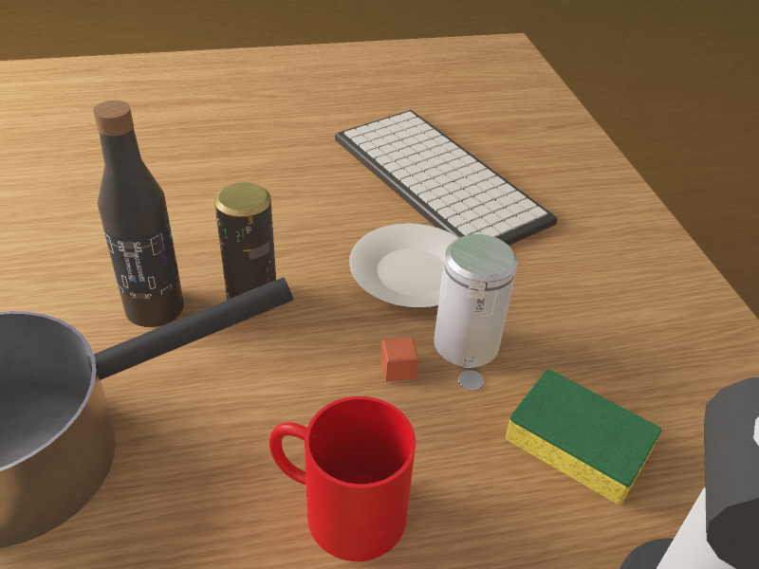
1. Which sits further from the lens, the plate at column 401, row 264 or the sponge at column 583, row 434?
plate
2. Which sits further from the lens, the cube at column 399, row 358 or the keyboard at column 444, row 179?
keyboard
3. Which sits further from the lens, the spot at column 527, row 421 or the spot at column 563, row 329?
spot at column 563, row 329
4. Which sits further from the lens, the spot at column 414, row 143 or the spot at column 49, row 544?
spot at column 414, row 143
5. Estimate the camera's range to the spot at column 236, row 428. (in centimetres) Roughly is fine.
68
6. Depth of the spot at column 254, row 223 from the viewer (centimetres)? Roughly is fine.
71
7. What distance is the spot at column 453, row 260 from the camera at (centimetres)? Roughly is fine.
68
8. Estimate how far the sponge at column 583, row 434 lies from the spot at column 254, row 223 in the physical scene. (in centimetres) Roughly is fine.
35
